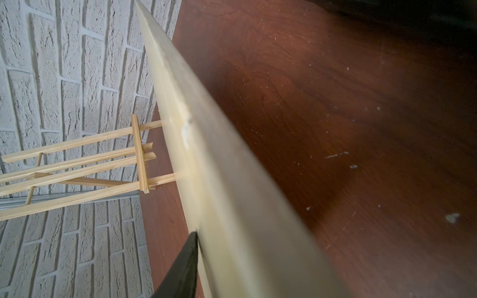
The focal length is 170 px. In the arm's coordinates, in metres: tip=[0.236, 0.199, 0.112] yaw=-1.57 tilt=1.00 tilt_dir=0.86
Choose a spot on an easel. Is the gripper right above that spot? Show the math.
Easel: pixel (139, 154)
Going straight down, the gripper lands at: (313, 211)
Error right in the picture ≈ -0.341 m
Error up in the picture ≈ 0.064 m
Picture right, in the arm's axes = (cos(yaw), sin(yaw)) = (cos(-1.57), sin(-1.57)) = (0.001, -1.000)
Picture up, in the arm's axes = (-sin(yaw), cos(yaw)) = (1.000, 0.001)
Move = error right * picture right + error up * picture up = -0.341 * (0.001, -1.000) + 0.064 * (1.000, 0.001) = (0.064, 0.341) m
New position = tip + move = (0.236, 0.199) + (0.064, 0.341) = (0.300, 0.540) m
Distance to move = sqrt(0.064^2 + 0.341^2) = 0.347 m
Lined up (within 0.02 m)? 0.347 >= 0.02, so no
